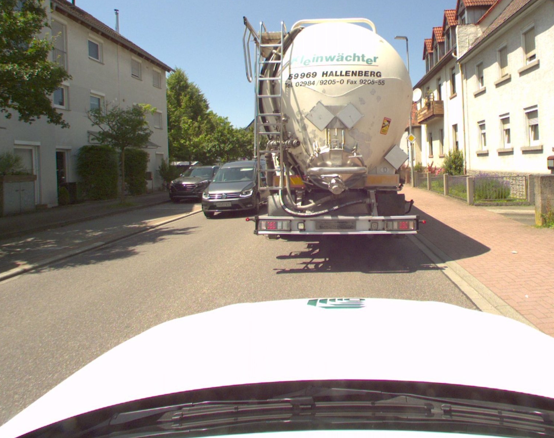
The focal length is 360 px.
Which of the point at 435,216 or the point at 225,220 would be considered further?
the point at 225,220

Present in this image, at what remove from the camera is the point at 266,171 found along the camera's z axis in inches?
204

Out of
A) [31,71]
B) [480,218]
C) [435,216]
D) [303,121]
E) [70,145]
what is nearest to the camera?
[303,121]

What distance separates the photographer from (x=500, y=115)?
13619 millimetres

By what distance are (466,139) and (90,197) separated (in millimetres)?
18652

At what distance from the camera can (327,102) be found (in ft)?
16.0

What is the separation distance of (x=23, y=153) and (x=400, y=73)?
48.6ft

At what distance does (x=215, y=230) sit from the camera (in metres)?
9.37

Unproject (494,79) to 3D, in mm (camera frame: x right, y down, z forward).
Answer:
(9663, -6024, 13847)

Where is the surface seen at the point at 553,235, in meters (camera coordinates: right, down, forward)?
(4.99, 0.35, 5.83)

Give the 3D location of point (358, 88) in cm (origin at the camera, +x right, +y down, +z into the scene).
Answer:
(121, -186, 486)

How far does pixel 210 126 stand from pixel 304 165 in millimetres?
41606

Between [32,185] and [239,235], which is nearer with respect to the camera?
[239,235]

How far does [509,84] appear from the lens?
41.3 feet

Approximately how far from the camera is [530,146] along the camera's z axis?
453 inches

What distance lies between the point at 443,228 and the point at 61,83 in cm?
901

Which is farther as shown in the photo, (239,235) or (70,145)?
(70,145)

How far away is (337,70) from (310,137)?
1048 millimetres

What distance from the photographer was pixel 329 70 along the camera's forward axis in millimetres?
4907

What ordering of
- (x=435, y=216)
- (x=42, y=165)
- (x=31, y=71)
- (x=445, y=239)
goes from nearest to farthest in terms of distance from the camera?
1. (x=445, y=239)
2. (x=31, y=71)
3. (x=435, y=216)
4. (x=42, y=165)

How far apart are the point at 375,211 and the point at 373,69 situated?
7.05 ft

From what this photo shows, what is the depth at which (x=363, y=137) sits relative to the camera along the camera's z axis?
498 centimetres

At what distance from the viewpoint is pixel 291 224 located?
5.30m
